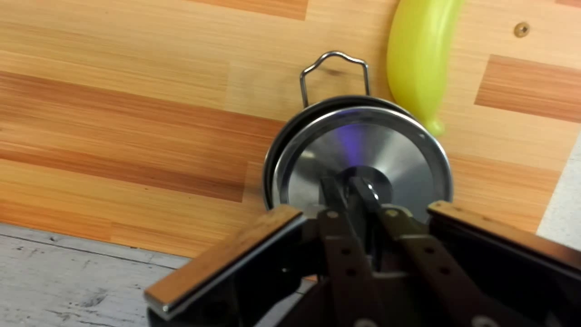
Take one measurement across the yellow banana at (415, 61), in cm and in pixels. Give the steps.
Actual size ≈ 3.3 cm
Opposite edges: (386, 57), (447, 67)
Size in the image = sqrt((447 - 386)^2 + (67 - 57)^2) = 62 px
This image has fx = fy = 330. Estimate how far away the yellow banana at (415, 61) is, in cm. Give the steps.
Depth = focal length * actual size / size in the image = 330 * 3.3 / 62 = 17.6 cm
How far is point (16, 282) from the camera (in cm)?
19.4
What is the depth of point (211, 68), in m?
0.214
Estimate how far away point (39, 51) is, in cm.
21.7
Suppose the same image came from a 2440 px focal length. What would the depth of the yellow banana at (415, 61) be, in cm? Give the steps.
Depth = focal length * actual size / size in the image = 2440 * 3.3 / 62 = 129.9 cm
